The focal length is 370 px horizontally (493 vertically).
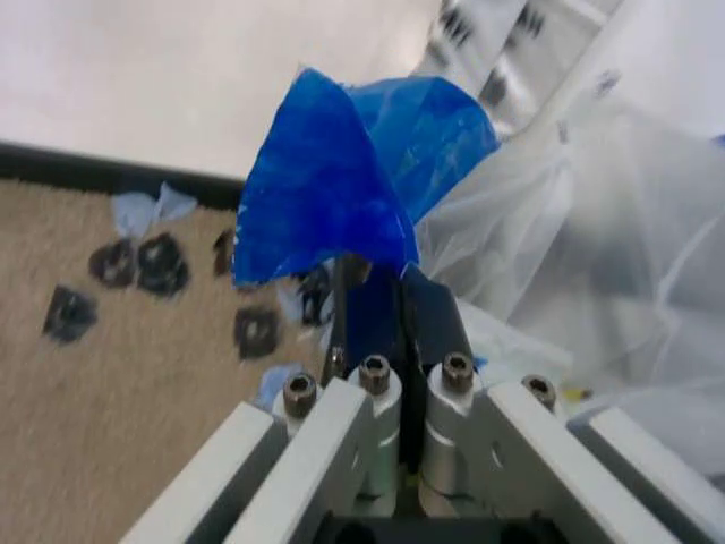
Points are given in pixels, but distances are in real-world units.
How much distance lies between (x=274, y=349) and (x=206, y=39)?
301mm

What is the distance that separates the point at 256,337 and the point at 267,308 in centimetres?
3.6

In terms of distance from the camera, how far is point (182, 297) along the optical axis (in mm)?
495

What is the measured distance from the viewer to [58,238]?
0.481m

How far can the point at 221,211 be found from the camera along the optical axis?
0.562 metres

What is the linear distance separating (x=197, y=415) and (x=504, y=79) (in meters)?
0.479

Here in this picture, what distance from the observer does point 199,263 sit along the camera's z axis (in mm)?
520

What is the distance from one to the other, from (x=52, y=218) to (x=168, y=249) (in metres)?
0.149

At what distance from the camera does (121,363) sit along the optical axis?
44.1cm

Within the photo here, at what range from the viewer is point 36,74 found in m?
0.446

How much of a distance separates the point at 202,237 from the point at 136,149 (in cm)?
12.0

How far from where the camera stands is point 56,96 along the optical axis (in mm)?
451

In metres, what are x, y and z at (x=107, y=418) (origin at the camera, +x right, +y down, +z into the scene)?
(-0.288, 0.124, 0.413)

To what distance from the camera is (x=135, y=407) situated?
16.73 inches

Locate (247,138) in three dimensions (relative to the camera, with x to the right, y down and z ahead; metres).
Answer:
(-0.153, -0.136, 0.496)

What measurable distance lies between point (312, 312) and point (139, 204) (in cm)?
27.4

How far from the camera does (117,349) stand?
0.446 metres

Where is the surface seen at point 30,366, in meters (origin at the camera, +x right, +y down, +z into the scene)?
(-0.375, 0.080, 0.413)
